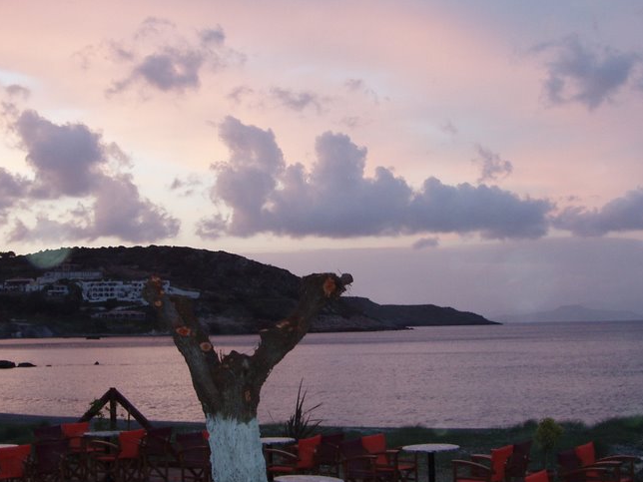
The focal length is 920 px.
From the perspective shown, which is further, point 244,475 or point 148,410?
point 148,410

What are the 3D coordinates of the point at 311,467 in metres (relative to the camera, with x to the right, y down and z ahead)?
(-0.12, 2.56, 10.38)

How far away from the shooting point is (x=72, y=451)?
11.6 meters

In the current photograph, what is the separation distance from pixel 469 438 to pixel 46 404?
35.3 m

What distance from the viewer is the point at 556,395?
45237mm

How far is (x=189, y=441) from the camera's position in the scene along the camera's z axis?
37.5ft

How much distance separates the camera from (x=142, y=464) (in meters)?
11.2

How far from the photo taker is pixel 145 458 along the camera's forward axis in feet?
36.4

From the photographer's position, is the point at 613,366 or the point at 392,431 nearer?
the point at 392,431

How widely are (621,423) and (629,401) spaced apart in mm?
25416

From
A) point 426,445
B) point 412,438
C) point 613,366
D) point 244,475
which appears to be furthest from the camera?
point 613,366

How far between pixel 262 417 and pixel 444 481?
891 inches

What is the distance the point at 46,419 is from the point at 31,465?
71.8 feet

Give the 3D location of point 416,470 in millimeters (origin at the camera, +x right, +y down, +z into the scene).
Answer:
(1039, 2510, 10070)

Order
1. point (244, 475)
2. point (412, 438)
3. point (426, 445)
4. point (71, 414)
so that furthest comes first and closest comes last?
point (71, 414)
point (412, 438)
point (426, 445)
point (244, 475)

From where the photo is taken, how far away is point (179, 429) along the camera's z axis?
21.5m

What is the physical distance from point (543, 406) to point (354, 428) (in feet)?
59.8

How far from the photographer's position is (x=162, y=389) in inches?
2230

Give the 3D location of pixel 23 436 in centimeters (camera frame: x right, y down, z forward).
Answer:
(-575, 378, 1759)

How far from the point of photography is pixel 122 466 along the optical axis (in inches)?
435

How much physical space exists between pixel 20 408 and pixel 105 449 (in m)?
35.8

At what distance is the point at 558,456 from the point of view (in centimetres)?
911

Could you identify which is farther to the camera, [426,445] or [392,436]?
[392,436]
